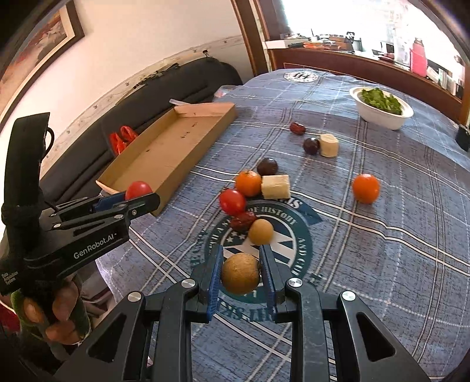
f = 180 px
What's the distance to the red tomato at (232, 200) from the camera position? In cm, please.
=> About 20.8 centimeters from the camera.
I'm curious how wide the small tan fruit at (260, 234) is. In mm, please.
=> Around 25 millimeters, I'd say.
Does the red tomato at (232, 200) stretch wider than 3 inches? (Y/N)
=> N
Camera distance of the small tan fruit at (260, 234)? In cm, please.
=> Maybe 18.2 centimeters.
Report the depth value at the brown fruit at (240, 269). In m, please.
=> Close to 0.104 meters.
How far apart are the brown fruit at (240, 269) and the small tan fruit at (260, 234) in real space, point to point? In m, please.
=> Close to 0.082 meters.
